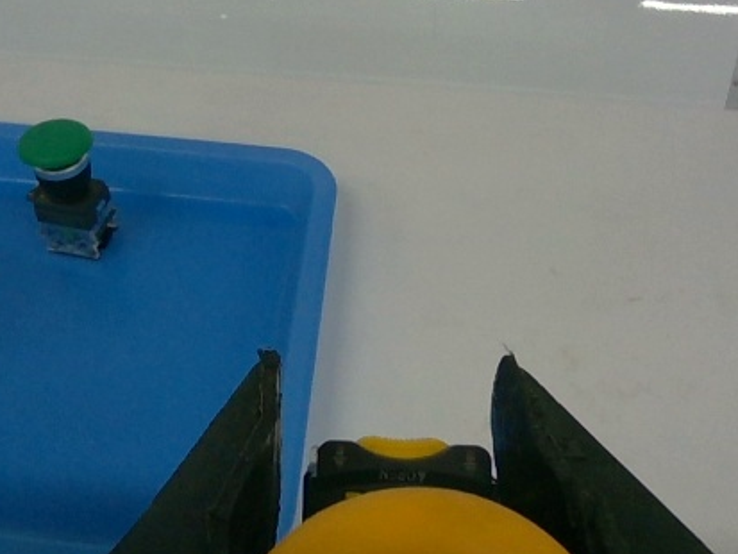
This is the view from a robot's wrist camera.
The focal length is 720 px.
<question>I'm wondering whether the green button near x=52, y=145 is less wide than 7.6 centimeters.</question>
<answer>Yes</answer>
